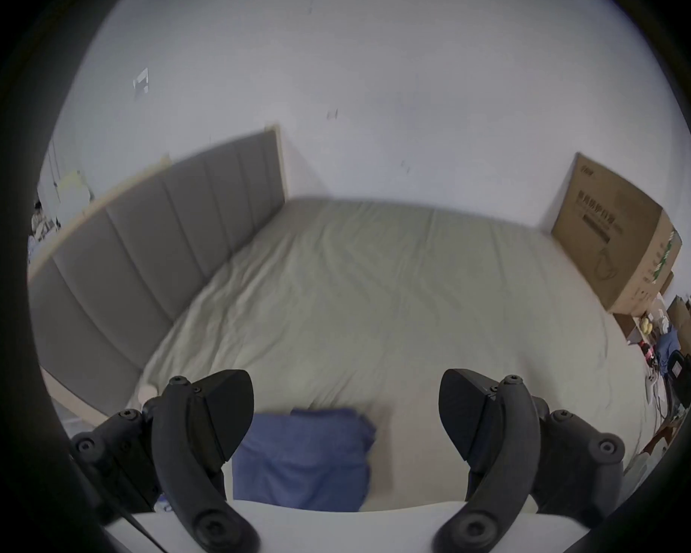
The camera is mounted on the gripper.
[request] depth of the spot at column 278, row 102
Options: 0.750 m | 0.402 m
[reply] 0.750 m
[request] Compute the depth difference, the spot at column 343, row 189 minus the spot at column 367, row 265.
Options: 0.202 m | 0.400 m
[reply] 0.400 m
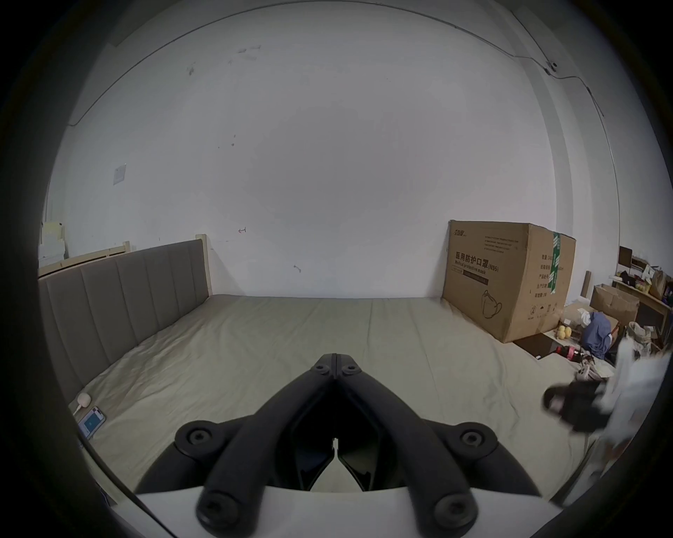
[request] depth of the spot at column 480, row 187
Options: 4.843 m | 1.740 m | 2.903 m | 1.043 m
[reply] 1.043 m
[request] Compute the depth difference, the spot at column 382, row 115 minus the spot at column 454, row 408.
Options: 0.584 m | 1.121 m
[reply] 0.584 m
